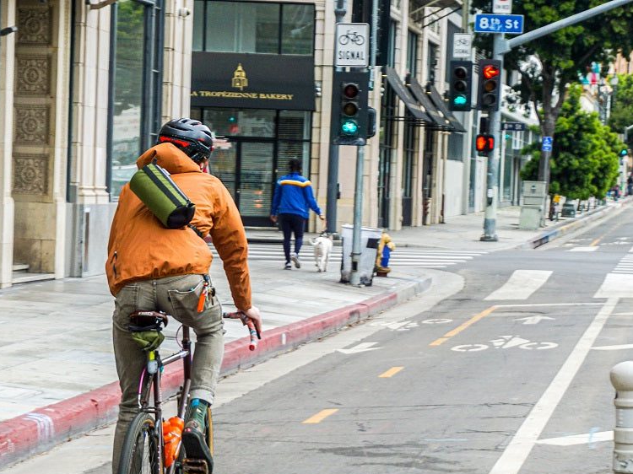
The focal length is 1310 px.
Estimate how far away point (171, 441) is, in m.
5.578
